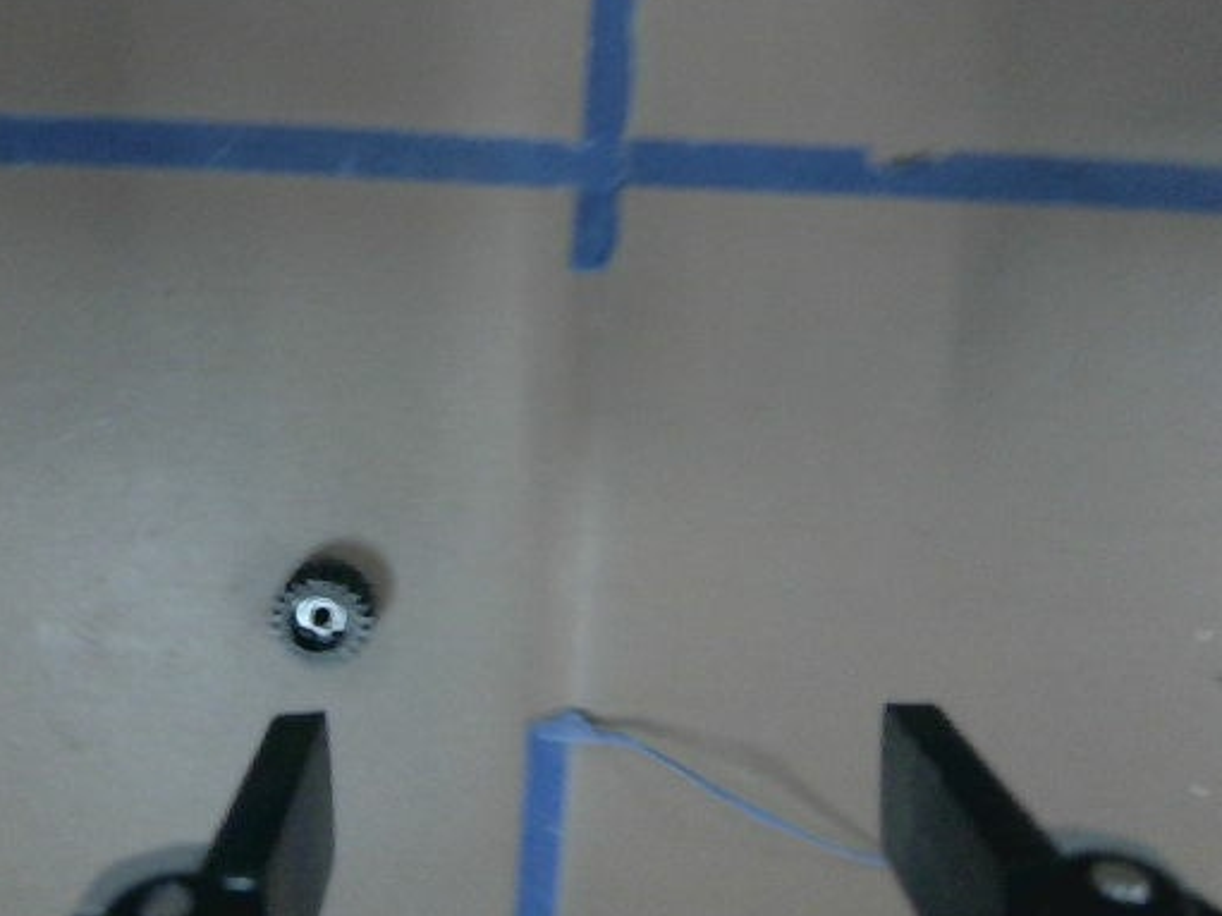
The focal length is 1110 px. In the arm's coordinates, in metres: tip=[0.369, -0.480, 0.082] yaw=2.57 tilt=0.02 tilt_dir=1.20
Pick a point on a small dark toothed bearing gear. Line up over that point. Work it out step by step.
Small dark toothed bearing gear: pixel (326, 606)
Going straight down, the gripper lands at: (571, 556)
Offset right in the picture ≈ -0.055 m
Offset up in the picture ≈ -0.009 m
Picture right, in the arm's axes = (cos(yaw), sin(yaw)) = (cos(2.57), sin(2.57)) = (-0.841, 0.541)
Picture up, in the arm's axes = (-sin(yaw), cos(yaw)) = (-0.541, -0.841)
Move = offset right * picture right + offset up * picture up = -0.055 * (-0.841, 0.541) + (-0.009) * (-0.541, -0.841) = (0.051, -0.022) m
New position = tip + move = (0.369, -0.480) + (0.051, -0.022) = (0.420, -0.502) m
Distance to move = sqrt(0.051^2 + (-0.022)^2) = 0.056 m
Lined up to begin with (within 0.02 m)? 0.056 >= 0.02, so no
